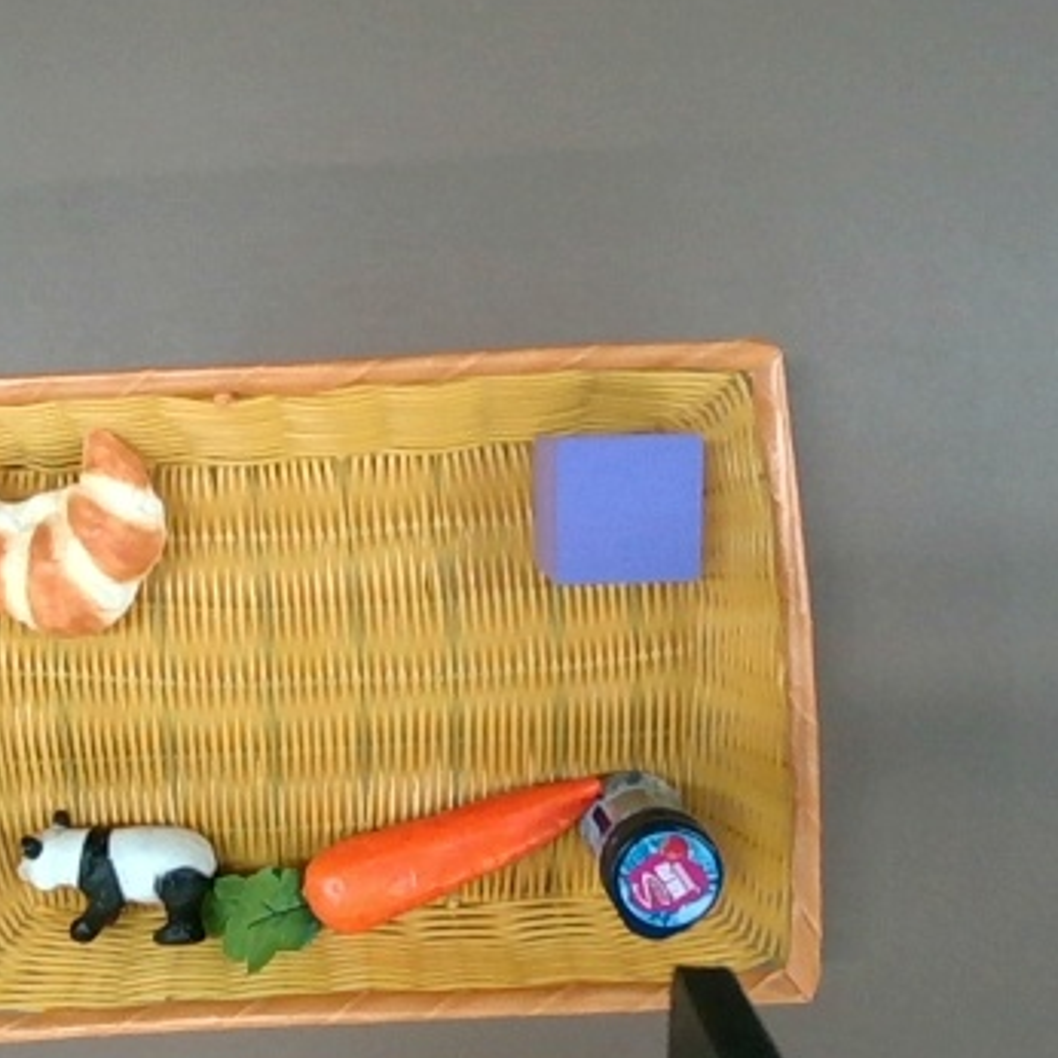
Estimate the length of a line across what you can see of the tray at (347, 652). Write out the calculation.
Physical size: about 27.8 cm
Opposite edges: (312, 365), (347, 1018)
Size in pixels = sqrt((347 - 312)^2 + (1018 - 365)^2) = 654 px
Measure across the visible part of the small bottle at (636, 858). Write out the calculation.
Physical size: about 4.4 cm
Opposite edges: (602, 877), (699, 824)
Size in pixels = sqrt((699 - 602)^2 + (877 - 824)^2) = 111 px
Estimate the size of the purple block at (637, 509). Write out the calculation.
Physical size: about 7.1 cm
Opposite edges: (533, 509), (704, 509)
Size in pixels = 704 - 533 = 171 px
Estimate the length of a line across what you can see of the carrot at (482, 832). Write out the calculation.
Physical size: about 14.1 cm
Opposite edges: (310, 902), (600, 786)
Size in pixels = sqrt((600 - 310)^2 + (902 - 786)^2) = 312 px
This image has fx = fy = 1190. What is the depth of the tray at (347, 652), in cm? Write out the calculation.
Distance = focal length * physical size / size in pixels = 1190 * 27.8 / 654 = 50.6 cm
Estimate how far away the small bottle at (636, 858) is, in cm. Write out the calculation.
Distance = focal length * physical size / size in pixels = 1190 * 4.4 / 111 = 47.2 cm
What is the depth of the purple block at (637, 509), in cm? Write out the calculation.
Distance = focal length * physical size / size in pixels = 1190 * 7.1 / 171 = 49.4 cm
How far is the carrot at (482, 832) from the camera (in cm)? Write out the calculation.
Distance = focal length * physical size / size in pixels = 1190 * 14.1 / 312 = 53.8 cm
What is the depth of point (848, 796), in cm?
56.8
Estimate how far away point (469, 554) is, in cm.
55.0
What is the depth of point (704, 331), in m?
0.55
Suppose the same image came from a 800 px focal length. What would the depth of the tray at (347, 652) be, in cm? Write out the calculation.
Distance = focal length * physical size / size in pixels = 800 * 27.8 / 654 = 34.0 cm
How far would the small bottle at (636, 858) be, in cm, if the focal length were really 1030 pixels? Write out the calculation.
Distance = focal length * physical size / size in pixels = 1030 * 4.4 / 111 = 40.8 cm
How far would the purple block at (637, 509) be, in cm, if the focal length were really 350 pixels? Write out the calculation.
Distance = focal length * physical size / size in pixels = 350 * 7.1 / 171 = 14.5 cm
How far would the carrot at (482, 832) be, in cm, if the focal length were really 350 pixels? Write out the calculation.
Distance = focal length * physical size / size in pixels = 350 * 14.1 / 312 = 15.8 cm
